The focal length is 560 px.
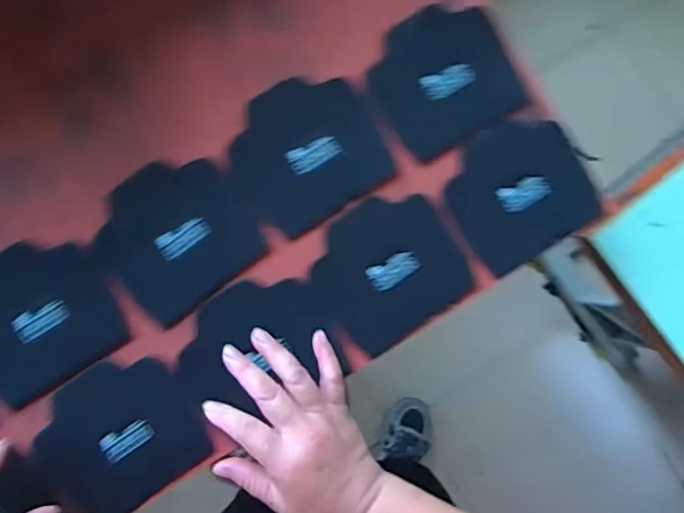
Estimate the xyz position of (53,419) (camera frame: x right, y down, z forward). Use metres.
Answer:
(-0.247, 0.139, 0.464)

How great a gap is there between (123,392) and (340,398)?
0.628 ft

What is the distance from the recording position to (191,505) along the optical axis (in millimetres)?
1389

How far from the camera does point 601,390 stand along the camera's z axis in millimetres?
1404

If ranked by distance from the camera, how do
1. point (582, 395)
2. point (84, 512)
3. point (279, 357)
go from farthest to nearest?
point (582, 395) → point (84, 512) → point (279, 357)

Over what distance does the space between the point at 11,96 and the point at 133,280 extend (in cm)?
19.1

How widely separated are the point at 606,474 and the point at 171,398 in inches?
51.87

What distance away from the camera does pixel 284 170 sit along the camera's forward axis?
49.3cm

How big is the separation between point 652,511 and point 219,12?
4.986 ft

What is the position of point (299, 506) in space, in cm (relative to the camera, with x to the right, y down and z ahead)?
(-3.0, 17.2, 38.1)

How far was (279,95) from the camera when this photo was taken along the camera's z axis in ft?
1.63

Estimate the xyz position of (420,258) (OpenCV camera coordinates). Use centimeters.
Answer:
(6.8, 0.2, 49.9)

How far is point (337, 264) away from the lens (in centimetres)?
48.9

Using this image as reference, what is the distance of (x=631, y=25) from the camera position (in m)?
1.51

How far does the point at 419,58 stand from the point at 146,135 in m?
0.25

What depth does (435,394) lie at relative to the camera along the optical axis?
4.741 ft

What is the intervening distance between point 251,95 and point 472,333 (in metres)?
1.09

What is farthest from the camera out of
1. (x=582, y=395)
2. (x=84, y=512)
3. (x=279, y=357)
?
(x=582, y=395)

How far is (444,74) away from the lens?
509mm

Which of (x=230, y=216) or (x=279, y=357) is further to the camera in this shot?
(x=230, y=216)

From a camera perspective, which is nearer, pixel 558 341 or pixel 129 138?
pixel 129 138

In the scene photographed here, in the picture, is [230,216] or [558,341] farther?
[558,341]

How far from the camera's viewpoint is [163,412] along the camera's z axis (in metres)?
0.47
